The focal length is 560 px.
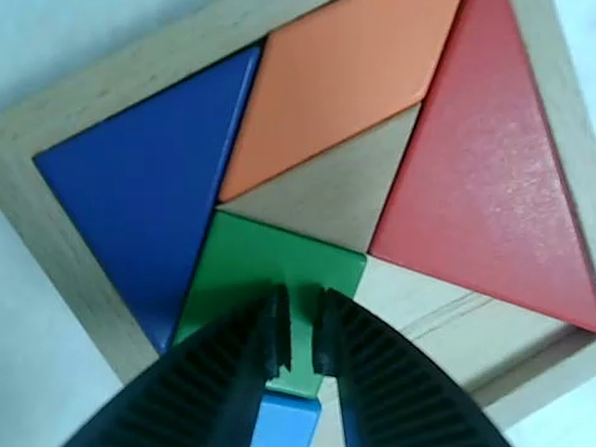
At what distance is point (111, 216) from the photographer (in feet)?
0.38

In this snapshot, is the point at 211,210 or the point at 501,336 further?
the point at 501,336

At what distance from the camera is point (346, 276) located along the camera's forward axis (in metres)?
0.12

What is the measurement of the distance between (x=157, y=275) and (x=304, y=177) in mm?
37

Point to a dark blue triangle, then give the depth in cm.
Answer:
[149,194], 11.5 cm

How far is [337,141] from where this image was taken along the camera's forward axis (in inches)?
4.69

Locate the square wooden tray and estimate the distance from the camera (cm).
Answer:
[19, 144], 10.9 cm

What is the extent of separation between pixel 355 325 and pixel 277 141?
4.1 centimetres

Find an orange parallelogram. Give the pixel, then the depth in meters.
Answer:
[348,56], 0.116 meters

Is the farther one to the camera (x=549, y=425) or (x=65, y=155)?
(x=549, y=425)

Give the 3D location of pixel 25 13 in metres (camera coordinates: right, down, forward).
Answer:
(-0.053, -0.041, 0.113)

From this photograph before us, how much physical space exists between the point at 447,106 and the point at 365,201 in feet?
0.09

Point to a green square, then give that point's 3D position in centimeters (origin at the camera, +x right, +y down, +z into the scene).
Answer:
(268, 267), at (-0.6, 1.0, 12.1)

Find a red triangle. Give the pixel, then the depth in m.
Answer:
(491, 187), 0.128 m

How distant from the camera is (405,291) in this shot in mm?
137

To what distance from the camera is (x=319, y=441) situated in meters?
0.14

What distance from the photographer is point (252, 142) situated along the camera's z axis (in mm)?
116

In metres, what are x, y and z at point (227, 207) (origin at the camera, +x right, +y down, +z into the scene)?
(-0.015, -0.003, 0.118)

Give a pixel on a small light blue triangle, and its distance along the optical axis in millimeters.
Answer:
[281, 443], 130 millimeters

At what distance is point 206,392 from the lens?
0.09 m

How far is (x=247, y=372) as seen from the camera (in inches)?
4.02
